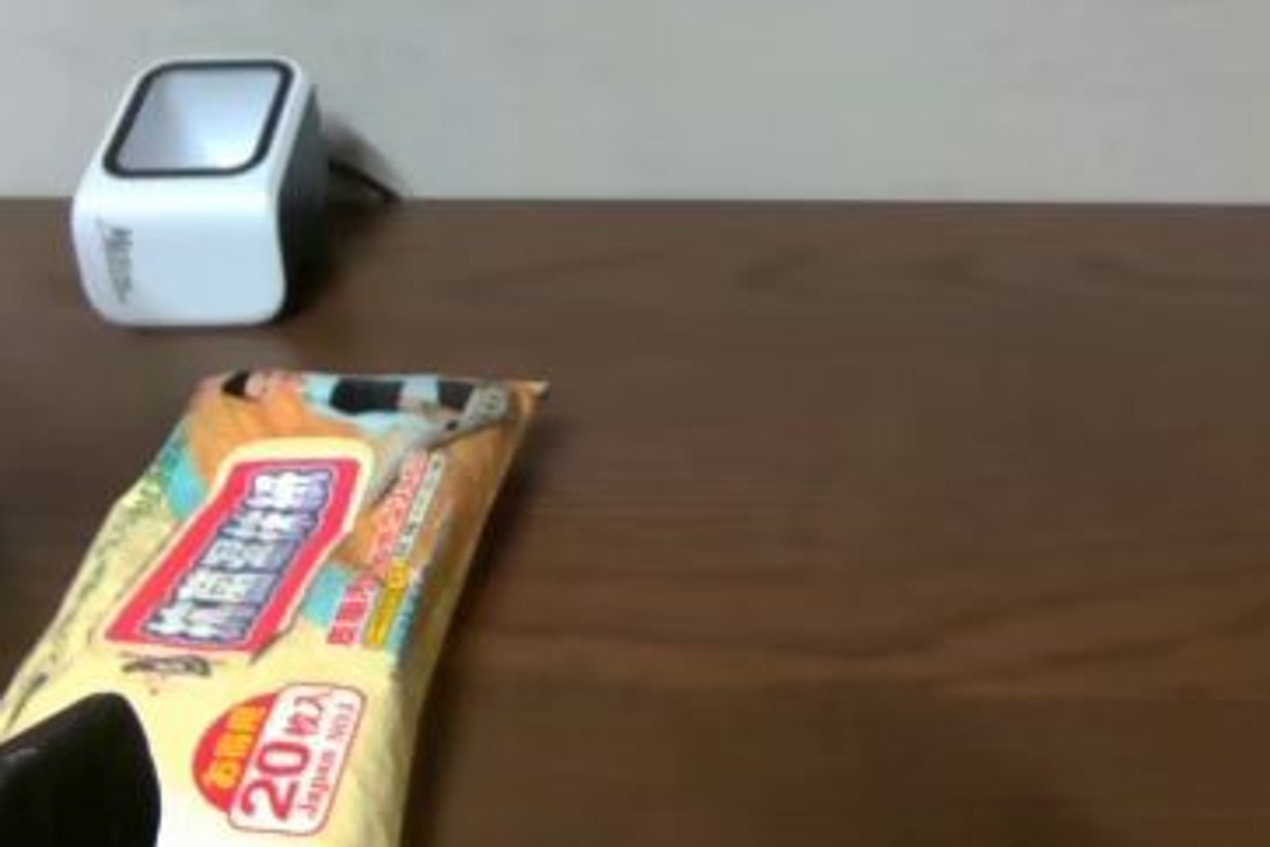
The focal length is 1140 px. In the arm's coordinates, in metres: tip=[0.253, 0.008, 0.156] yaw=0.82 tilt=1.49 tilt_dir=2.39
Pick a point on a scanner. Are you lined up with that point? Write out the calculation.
Scanner: at (201, 183)
Spot straight below the gripper: below the image
Error right in the image ≈ -0.215 m
Error up in the image ≈ 0.382 m
Image right, in the arm's axes = (cos(yaw), sin(yaw)) = (cos(0.82), sin(0.82)) = (0.682, 0.731)
Image up, in the arm's axes = (-sin(yaw), cos(yaw)) = (-0.731, 0.682)
Move = error right × image right + error up × image up = -0.215 × (0.682, 0.731) + 0.382 × (-0.731, 0.682) = (-0.426, 0.103) m
New position = tip + move = (0.253, 0.008) + (-0.426, 0.103) = (-0.173, 0.111) m
Length of the move = √((-0.426)² + 0.103²) = 0.438 m
Lined up (within 0.02 m)? 0.438 ≥ 0.02, so no
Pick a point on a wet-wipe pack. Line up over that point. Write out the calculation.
Wet-wipe pack: at (285, 621)
Spot straight below the gripper: below the image
Error right in the image ≈ -0.109 m
Error up in the image ≈ 0.152 m
Image right, in the arm's axes = (cos(yaw), sin(yaw)) = (cos(0.82), sin(0.82)) = (0.682, 0.731)
Image up, in the arm's axes = (-sin(yaw), cos(yaw)) = (-0.731, 0.682)
Move = error right × image right + error up × image up = -0.109 × (0.682, 0.731) + 0.152 × (-0.731, 0.682) = (-0.185, 0.024) m
New position = tip + move = (0.253, 0.008) + (-0.185, 0.024) = (0.068, 0.032) m
Length of the move = √((-0.185)² + 0.024²) = 0.187 m
Lined up to begin with (within 0.02 m)? 0.187 ≥ 0.02, so no
